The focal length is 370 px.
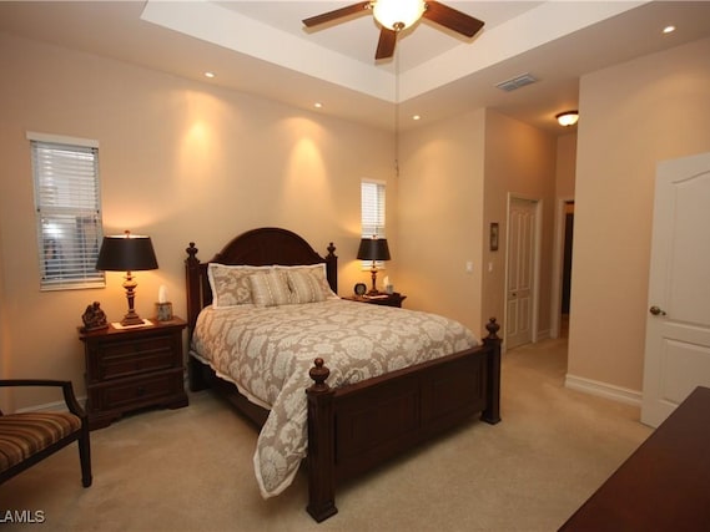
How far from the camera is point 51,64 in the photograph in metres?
3.01

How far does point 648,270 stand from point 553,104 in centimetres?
212

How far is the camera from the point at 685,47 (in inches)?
115

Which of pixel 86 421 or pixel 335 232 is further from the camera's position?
pixel 335 232

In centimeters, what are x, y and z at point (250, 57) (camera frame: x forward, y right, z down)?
(323, -90, -180)

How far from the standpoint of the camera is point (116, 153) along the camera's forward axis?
329 cm

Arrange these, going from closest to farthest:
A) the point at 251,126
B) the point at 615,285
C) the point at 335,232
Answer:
the point at 615,285 → the point at 251,126 → the point at 335,232

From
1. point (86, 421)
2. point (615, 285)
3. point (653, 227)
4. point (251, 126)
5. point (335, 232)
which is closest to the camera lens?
point (86, 421)

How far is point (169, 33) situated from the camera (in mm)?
2854

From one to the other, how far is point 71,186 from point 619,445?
468 cm

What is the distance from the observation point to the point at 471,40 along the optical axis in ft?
11.0

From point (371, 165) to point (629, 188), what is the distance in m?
2.93

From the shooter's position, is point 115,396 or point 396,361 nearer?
point 396,361

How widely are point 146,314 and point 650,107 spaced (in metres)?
4.75

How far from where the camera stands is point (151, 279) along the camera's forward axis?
11.5 ft

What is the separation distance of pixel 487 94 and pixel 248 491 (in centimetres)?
410

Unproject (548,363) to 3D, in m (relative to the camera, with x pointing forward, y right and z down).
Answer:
(4.36, 2.26, 1.14)

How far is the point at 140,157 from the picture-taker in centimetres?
341

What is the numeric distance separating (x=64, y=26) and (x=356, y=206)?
3.21 m

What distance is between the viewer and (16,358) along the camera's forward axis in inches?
117

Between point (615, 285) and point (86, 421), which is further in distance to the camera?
point (615, 285)

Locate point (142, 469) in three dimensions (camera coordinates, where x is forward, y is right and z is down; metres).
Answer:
(2.37, -1.34, 1.28)

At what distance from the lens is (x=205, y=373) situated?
3.50 meters
